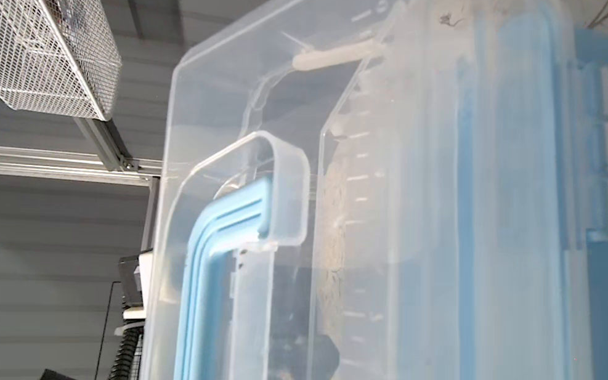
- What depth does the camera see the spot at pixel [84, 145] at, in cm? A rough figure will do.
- Relative to the camera, the spot at pixel [84, 145] sits at a depth of 92 cm.
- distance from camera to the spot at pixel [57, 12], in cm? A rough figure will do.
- In camera coordinates, the spot at pixel [57, 12] has a depth of 42 cm.
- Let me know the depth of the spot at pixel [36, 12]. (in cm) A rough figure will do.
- Looking through the camera, the spot at pixel [36, 12] is about 39 cm away.
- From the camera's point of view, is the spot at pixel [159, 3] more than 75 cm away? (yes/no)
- No
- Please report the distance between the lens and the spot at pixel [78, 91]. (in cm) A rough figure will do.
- Seen from the camera, the spot at pixel [78, 91] lies at a depth of 51 cm.
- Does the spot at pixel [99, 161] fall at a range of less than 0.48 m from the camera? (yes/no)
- No
